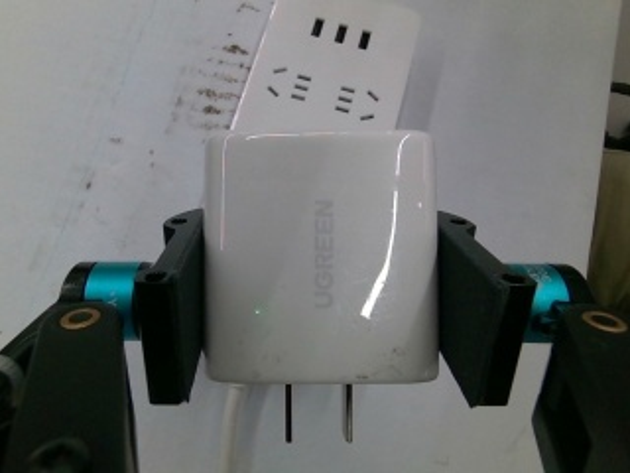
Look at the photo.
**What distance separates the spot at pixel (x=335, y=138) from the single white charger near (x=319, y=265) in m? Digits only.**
0.027

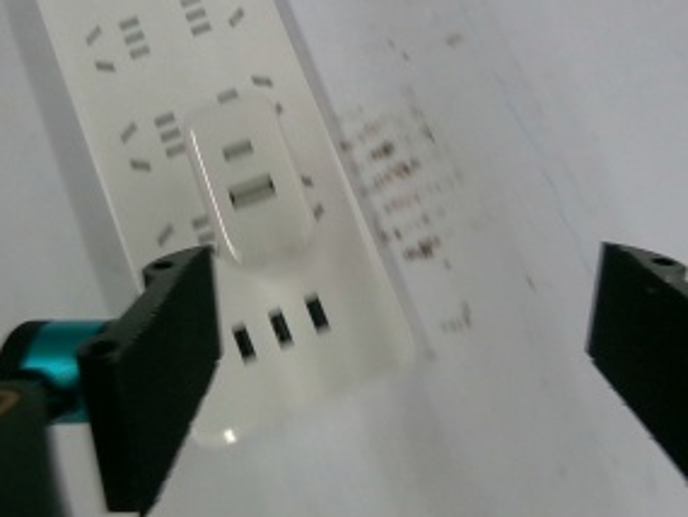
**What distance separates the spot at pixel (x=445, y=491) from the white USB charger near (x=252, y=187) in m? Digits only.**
0.141

